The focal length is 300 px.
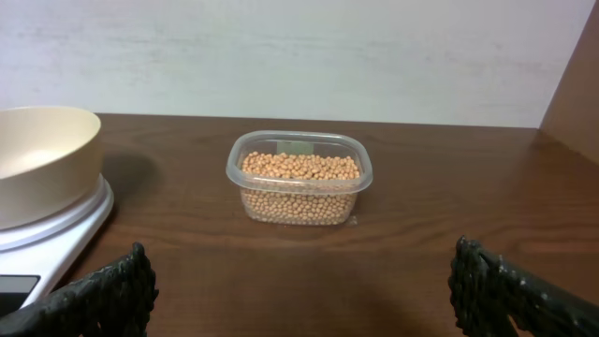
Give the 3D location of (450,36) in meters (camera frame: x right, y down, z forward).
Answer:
(0.272, -0.230, 0.534)

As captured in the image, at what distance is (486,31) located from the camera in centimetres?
53.1

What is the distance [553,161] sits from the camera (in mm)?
511

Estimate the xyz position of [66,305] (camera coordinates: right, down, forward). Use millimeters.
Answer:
(-49, 29, 64)

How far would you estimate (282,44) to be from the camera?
534mm

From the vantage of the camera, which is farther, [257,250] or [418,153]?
[418,153]

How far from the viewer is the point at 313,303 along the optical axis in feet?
0.877

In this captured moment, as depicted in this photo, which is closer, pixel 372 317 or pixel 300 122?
pixel 372 317

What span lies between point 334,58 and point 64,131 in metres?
0.422

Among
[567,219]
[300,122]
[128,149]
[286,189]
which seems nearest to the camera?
[286,189]

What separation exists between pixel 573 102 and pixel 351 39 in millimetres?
429

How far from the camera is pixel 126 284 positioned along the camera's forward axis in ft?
0.263

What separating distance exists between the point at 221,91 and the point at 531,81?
0.592m

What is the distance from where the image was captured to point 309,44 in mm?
535

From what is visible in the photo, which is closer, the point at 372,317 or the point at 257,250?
the point at 372,317

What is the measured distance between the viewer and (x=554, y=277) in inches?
11.94

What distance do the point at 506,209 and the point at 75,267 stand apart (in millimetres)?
501

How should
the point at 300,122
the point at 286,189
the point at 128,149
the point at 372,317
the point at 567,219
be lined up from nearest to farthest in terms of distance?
the point at 372,317, the point at 286,189, the point at 567,219, the point at 128,149, the point at 300,122

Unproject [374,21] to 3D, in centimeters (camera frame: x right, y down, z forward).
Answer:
(13.4, -24.9, 52.0)

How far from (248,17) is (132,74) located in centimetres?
23.8

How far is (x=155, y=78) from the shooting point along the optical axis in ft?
1.825

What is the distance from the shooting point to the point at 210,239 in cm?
32.8

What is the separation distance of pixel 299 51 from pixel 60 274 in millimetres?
460
